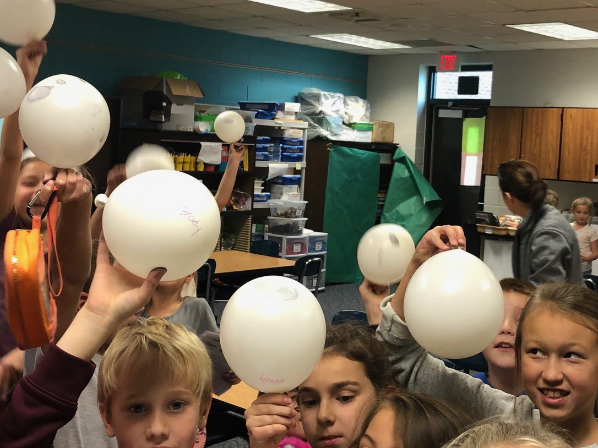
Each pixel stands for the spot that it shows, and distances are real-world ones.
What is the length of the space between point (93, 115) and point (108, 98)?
5454 millimetres

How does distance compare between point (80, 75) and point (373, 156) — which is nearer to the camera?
point (80, 75)

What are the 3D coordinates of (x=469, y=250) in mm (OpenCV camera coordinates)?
(2000, 311, 9140)

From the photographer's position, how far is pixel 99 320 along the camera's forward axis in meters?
1.19

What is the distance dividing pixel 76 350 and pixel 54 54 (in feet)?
20.1

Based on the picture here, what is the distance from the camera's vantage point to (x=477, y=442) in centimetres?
125

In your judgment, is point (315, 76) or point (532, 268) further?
point (315, 76)

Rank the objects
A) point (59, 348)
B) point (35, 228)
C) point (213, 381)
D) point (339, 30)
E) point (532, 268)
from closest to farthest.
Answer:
1. point (59, 348)
2. point (35, 228)
3. point (213, 381)
4. point (532, 268)
5. point (339, 30)

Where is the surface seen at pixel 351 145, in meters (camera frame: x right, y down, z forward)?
(0.60, -0.89, 8.94)

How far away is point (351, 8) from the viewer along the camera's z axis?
6269 millimetres

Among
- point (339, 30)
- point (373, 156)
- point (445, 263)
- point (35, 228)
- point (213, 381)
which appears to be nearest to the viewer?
point (35, 228)

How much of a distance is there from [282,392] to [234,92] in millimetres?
6979

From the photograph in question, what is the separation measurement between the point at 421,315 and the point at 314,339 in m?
0.32

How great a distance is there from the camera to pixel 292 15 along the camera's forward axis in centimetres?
679

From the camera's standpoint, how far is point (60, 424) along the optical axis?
1.16 meters

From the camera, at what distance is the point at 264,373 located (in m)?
1.37

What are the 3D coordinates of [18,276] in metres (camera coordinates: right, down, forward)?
(-0.45, 0.08, 1.30)

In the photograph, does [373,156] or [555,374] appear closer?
[555,374]

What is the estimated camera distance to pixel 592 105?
7.82 meters

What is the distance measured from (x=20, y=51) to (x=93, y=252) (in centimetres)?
56

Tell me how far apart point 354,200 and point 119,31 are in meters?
3.14

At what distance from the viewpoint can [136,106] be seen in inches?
278

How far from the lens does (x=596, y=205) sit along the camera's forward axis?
7788 millimetres
